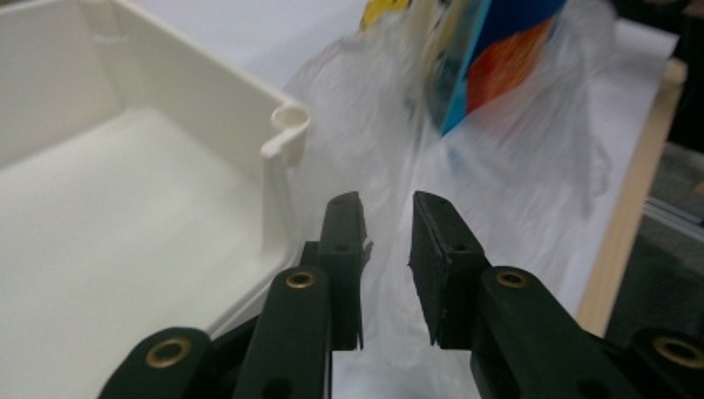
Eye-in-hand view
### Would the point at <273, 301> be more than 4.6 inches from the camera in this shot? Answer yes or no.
no

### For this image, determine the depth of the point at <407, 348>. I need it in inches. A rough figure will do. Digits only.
7

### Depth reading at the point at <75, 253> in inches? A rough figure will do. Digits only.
8

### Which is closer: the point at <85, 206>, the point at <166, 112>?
point at <85, 206>

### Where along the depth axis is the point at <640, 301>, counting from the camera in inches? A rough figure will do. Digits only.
12

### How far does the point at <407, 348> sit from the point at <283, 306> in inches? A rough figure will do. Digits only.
5

